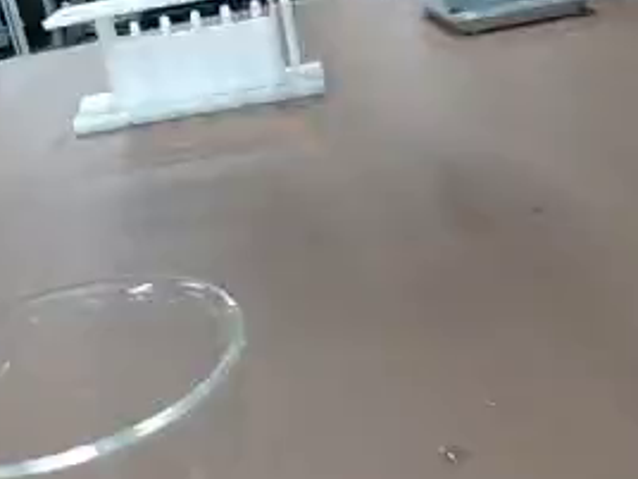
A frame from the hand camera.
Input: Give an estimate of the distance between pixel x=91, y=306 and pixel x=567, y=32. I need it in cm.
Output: roughly 75.6 cm
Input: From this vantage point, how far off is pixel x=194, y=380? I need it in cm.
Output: roughly 21.1 cm
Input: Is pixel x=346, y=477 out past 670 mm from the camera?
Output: nope
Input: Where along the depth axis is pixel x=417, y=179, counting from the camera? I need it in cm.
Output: roughly 55.7 cm
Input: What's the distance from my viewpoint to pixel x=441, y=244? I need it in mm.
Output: roughly 461 mm
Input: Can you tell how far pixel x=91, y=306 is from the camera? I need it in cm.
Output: roughly 21.6 cm
